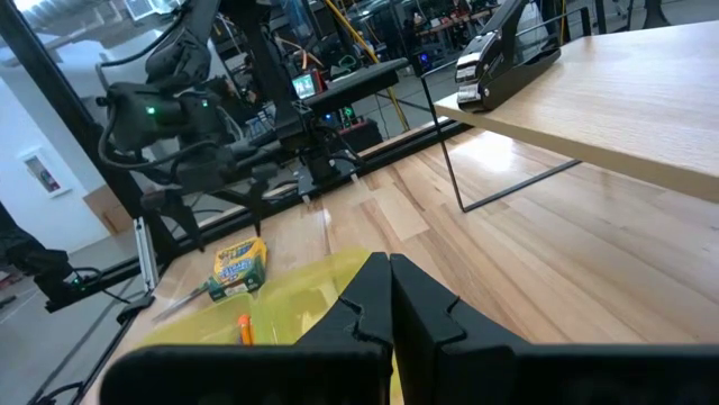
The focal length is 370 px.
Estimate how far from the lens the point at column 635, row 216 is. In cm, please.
The point at column 635, row 216 sits about 36.0 centimetres away.
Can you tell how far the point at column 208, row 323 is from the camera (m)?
Close to 0.445 metres.
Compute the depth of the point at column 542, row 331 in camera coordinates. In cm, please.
Estimated at 28.7 centimetres.
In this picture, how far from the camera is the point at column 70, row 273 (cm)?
Approximately 76.7 centimetres.
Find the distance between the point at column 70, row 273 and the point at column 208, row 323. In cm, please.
Around 53.6 centimetres, point to point.
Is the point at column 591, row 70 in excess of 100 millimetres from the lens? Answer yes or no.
yes
